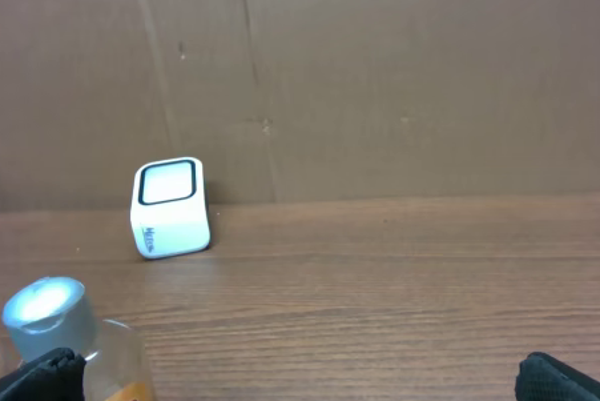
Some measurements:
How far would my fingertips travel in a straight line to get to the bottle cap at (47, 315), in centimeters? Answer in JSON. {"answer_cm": 14.1}
